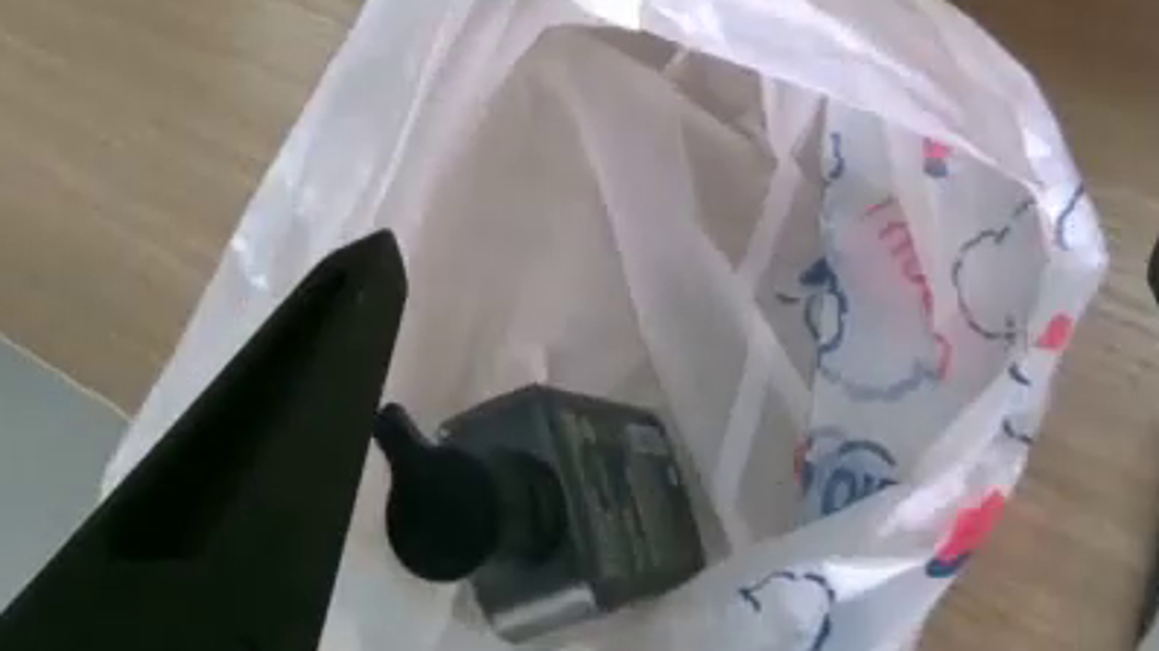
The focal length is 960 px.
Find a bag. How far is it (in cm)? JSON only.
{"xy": [705, 159], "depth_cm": 34.6}
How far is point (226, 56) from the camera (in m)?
0.44
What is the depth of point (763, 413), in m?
0.33
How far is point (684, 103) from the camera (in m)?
0.35
